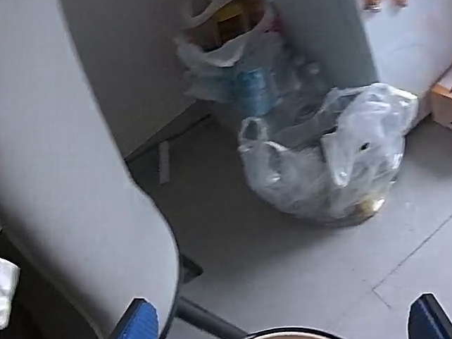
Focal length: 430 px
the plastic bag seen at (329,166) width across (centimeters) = 34
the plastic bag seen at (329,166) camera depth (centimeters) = 83
